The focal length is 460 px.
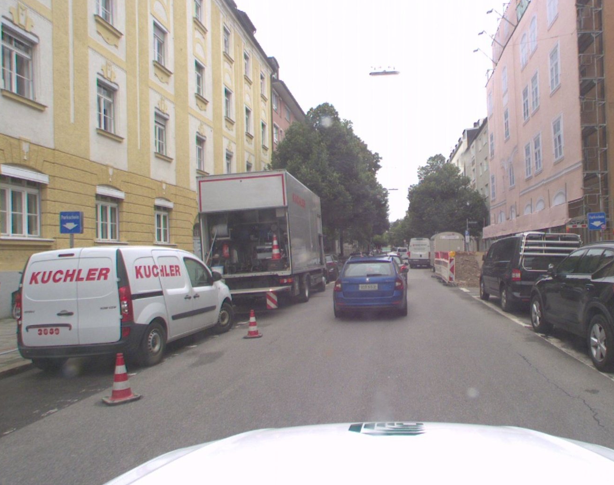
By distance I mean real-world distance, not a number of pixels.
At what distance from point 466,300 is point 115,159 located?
13133 mm

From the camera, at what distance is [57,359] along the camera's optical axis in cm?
716

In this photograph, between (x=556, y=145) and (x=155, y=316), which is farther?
(x=556, y=145)

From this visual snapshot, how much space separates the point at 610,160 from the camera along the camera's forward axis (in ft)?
59.4

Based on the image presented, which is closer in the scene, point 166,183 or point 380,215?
point 166,183

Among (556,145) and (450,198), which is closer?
(556,145)

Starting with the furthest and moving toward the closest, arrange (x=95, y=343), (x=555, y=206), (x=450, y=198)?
(x=450, y=198), (x=555, y=206), (x=95, y=343)

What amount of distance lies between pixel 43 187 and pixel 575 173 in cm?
1995

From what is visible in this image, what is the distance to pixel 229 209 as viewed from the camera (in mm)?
13290

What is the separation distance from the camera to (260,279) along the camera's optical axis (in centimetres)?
1401

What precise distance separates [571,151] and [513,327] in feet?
48.6

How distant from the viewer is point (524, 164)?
26652 millimetres

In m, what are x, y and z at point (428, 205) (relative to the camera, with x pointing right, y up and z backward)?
(12.21, 3.62, -44.00)

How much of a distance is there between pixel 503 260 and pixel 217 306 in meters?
7.16

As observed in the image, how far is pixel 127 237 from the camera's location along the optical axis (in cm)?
1818

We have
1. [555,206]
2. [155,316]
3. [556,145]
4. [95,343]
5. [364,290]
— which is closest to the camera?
[95,343]

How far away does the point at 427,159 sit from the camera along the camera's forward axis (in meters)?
48.3

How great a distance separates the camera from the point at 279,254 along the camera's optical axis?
43.1 feet

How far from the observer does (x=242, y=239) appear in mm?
14810

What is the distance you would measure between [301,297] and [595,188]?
1505 centimetres

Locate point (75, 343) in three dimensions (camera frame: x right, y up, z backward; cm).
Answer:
(-308, -136, -680)

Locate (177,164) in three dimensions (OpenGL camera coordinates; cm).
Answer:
(-566, 350, -2205)

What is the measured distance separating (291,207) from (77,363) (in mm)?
7113
